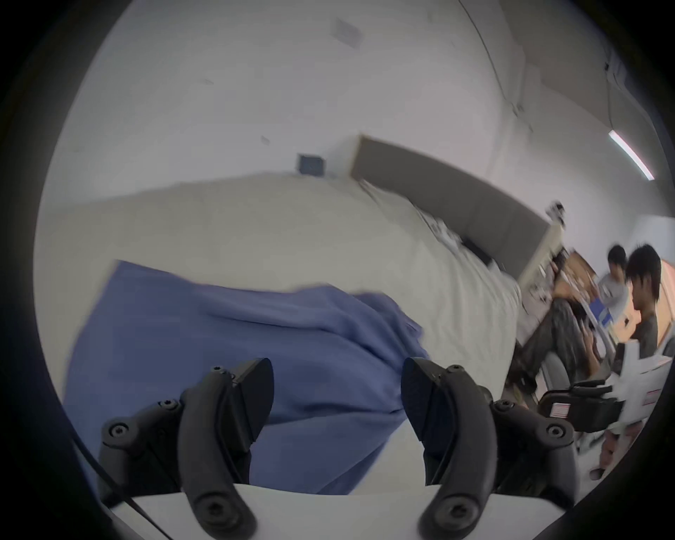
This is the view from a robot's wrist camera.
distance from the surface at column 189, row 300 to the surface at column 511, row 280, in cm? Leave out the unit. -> 99.4
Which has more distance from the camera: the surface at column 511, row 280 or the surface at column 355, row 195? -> surface at column 355, row 195
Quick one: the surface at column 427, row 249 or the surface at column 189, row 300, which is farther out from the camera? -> surface at column 427, row 249
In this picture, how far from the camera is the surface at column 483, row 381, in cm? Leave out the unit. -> 26.1
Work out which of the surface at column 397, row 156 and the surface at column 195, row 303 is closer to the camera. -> surface at column 195, row 303
